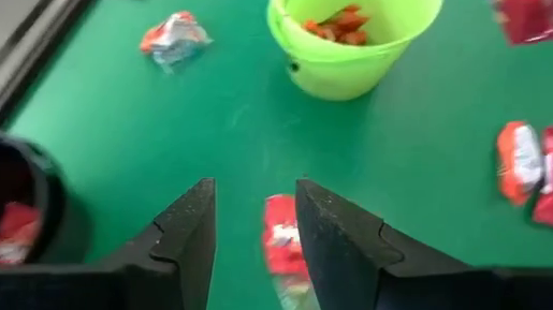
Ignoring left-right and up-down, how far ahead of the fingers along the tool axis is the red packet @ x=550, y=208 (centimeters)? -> Approx. 17.3 cm.
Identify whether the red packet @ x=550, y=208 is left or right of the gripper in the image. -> Right.
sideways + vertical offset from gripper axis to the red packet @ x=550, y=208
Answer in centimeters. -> 28.2 cm right / 11.4 cm down.
